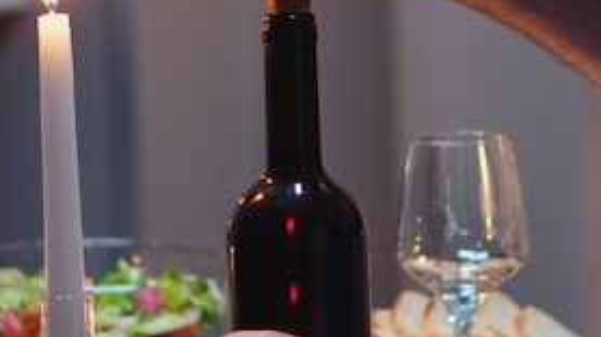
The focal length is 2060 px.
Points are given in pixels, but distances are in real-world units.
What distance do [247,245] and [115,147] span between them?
108 inches

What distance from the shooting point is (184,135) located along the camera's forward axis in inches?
152

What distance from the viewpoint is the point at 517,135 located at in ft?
11.0

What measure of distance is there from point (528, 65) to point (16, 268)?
5.50 ft

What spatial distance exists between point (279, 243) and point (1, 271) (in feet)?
2.16

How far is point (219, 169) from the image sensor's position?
3872 mm

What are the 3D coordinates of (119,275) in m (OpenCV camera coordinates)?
(-0.16, 0.09, 1.77)

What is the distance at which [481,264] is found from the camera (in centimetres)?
145

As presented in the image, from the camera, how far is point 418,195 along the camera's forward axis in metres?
1.44

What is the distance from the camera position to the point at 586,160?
3320 millimetres

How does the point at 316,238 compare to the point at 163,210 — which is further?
the point at 163,210

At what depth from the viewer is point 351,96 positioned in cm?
383

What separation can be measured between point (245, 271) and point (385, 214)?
2627 mm

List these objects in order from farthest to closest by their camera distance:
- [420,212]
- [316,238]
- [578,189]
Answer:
[578,189]
[420,212]
[316,238]

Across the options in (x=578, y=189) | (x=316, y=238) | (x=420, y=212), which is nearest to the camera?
(x=316, y=238)

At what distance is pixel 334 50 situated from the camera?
382cm

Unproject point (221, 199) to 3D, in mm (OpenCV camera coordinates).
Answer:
(-148, 59, 3865)

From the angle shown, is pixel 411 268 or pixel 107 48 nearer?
pixel 411 268

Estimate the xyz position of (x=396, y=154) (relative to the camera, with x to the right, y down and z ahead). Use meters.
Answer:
(0.17, -0.03, 3.69)

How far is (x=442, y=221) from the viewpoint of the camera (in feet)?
4.74

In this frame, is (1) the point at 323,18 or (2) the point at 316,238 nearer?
(2) the point at 316,238

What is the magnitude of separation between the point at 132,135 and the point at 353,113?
42cm

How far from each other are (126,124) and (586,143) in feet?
3.16
